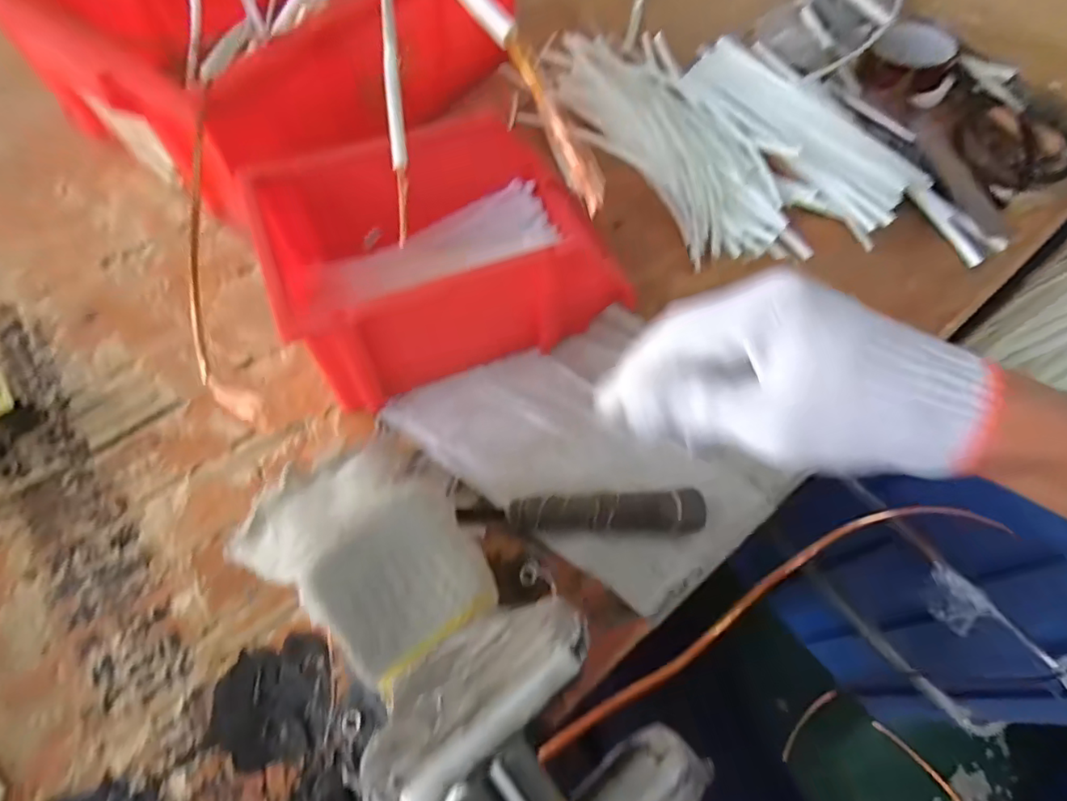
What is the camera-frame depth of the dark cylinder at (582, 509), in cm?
38.1
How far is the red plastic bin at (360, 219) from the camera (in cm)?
43.3
